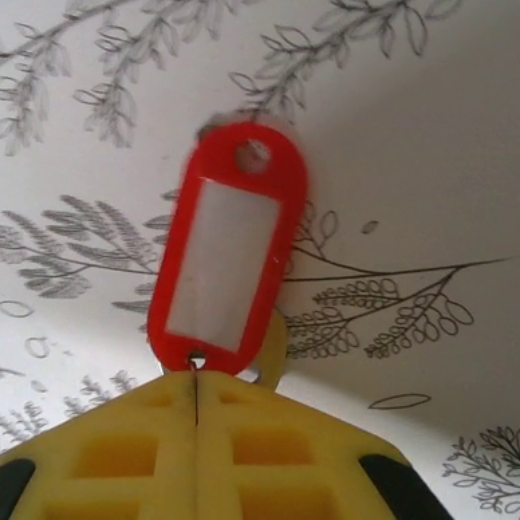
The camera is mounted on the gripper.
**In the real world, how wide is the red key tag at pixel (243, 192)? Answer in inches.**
About 0.9 inches.

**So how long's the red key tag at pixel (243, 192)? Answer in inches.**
I make the red key tag at pixel (243, 192) about 1.8 inches.

